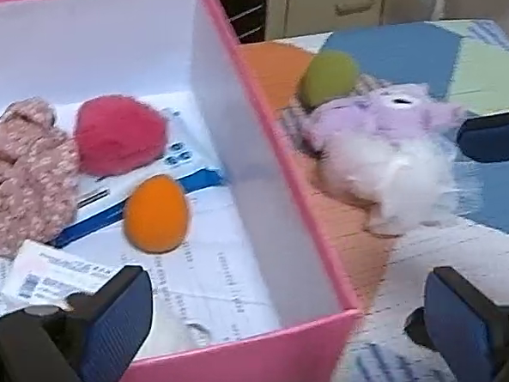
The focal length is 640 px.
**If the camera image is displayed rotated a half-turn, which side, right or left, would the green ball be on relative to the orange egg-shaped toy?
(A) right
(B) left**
(B) left

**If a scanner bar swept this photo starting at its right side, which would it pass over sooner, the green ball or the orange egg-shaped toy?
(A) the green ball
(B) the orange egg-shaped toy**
(A) the green ball

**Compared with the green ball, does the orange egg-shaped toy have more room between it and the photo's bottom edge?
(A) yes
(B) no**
(B) no

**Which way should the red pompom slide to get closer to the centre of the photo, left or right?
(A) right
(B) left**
(A) right

